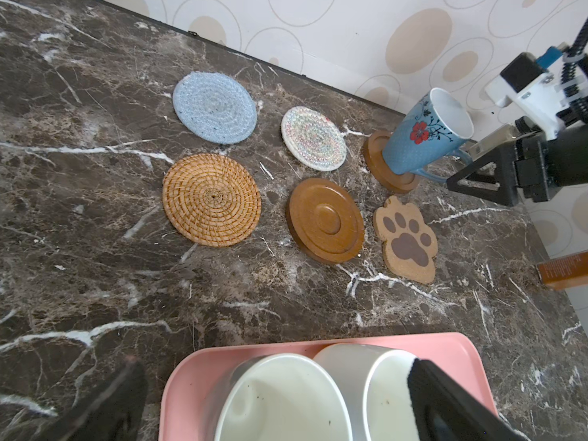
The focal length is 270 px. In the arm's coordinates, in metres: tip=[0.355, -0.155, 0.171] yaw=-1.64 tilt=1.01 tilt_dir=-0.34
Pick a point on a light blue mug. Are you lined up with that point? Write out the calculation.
Light blue mug: at (424, 134)
Where the gripper would land, going straight down: (230, 379)
Error right in the picture ≈ 0.246 m
Error up in the picture ≈ 0.270 m
Picture right, in the arm's axes = (cos(yaw), sin(yaw)) = (cos(-1.64), sin(-1.64)) = (-0.069, -0.998)
Picture up, in the arm's axes = (-sin(yaw), cos(yaw)) = (0.998, -0.069)
Move = error right × picture right + error up × picture up = 0.246 × (-0.069, -0.998) + 0.270 × (0.998, -0.069) = (0.252, -0.264) m
New position = tip + move = (0.355, -0.155) + (0.252, -0.264) = (0.607, -0.419) m
Distance to move = √(0.252² + (-0.264)²) = 0.365 m
Lined up (within 0.02 m)? 0.365 ≥ 0.02, so no
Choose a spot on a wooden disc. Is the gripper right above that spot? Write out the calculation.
Wooden disc: at (374, 151)
Where the gripper would land, going straight down: (230, 379)
Error right in the picture ≈ 0.236 m
Error up in the picture ≈ 0.302 m
Picture right, in the arm's axes = (cos(yaw), sin(yaw)) = (cos(-1.64), sin(-1.64)) = (-0.069, -0.998)
Picture up, in the arm's axes = (-sin(yaw), cos(yaw)) = (0.998, -0.069)
Move = error right × picture right + error up × picture up = 0.236 × (-0.069, -0.998) + 0.302 × (0.998, -0.069) = (0.285, -0.256) m
New position = tip + move = (0.355, -0.155) + (0.285, -0.256) = (0.640, -0.411) m
Distance to move = √(0.285² + (-0.256)²) = 0.383 m
Lined up (within 0.02 m)? 0.383 ≥ 0.02, so no
